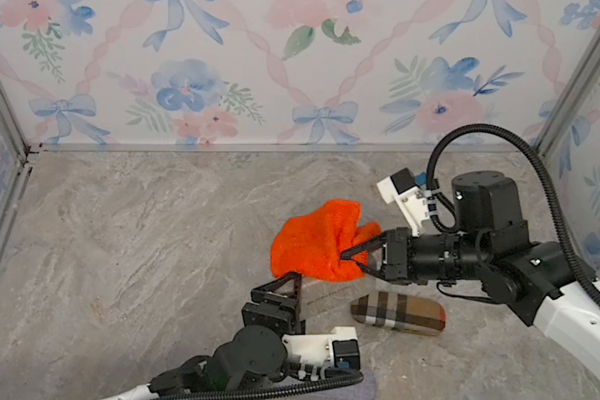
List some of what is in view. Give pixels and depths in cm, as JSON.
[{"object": "purple fabric eyeglass case", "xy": [364, 393], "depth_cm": 85.4}, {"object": "brown plaid eyeglass case", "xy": [404, 312], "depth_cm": 94.0}]
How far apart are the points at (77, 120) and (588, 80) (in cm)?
106.4
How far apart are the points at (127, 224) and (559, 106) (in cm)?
94.2
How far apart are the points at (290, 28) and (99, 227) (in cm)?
54.3
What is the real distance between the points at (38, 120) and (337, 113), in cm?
66.2
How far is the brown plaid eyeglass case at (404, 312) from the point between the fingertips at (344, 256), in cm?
26.7
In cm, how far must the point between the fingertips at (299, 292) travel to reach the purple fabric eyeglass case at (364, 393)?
22.5
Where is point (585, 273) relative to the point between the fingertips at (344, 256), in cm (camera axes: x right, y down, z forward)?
20.5, -0.1, -19.9
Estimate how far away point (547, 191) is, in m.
0.558
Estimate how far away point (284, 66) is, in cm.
111.0
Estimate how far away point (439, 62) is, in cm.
110.7
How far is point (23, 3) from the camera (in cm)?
99.7
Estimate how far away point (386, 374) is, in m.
0.908
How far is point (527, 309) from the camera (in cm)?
55.9
